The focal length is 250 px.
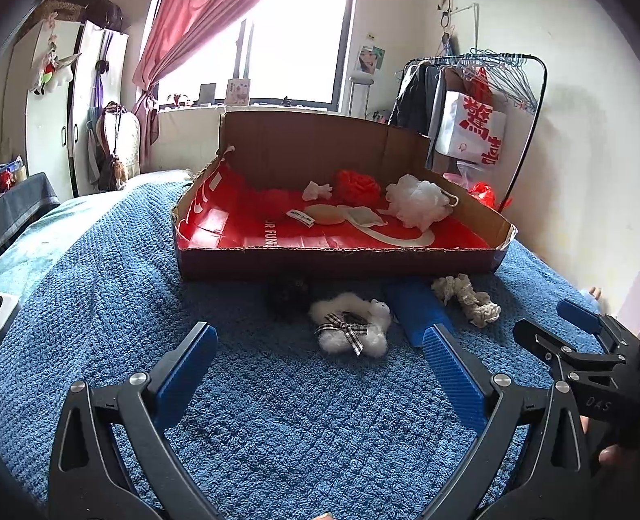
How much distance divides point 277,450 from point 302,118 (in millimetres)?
417

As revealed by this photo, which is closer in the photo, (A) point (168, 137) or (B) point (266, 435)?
(B) point (266, 435)

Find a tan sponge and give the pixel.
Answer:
(325, 214)

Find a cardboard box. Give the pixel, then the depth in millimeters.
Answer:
(337, 261), 201 millimeters

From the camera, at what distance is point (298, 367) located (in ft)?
0.48

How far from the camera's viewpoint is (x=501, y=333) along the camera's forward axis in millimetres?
183

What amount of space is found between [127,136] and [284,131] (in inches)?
66.59

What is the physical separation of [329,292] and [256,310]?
0.06m

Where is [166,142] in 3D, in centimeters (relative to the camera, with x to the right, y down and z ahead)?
(-122.5, -92.5, 156.6)

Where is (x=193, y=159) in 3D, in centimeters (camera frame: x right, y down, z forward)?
(-99.4, -78.9, 168.5)

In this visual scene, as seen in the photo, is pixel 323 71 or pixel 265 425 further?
pixel 323 71

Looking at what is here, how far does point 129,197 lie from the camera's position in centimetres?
31.9

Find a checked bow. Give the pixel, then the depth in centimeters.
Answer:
[351, 330], 16.3 centimeters

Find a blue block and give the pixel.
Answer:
[416, 307]

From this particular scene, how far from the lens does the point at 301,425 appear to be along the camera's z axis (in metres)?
0.11

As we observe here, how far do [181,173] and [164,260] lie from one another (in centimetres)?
167.3

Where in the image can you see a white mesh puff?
[419, 200]

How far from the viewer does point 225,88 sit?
5.045ft

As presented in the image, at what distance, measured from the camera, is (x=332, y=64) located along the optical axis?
1568mm

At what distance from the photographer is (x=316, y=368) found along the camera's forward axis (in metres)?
0.15

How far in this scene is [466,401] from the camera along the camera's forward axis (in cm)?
6.4

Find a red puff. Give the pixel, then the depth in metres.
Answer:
[358,186], 0.368 metres

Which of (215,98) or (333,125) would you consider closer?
(333,125)
